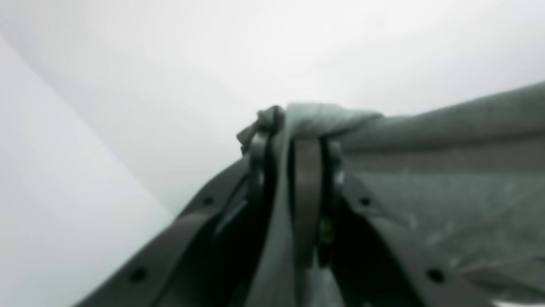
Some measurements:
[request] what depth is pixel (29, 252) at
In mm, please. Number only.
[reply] 456
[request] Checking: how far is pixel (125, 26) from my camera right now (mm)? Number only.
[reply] 530
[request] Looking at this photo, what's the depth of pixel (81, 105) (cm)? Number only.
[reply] 60.9
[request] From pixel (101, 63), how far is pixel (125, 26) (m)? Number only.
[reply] 0.081
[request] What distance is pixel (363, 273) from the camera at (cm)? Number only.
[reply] 8.1
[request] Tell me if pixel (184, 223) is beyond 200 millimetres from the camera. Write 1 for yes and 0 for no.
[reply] 0
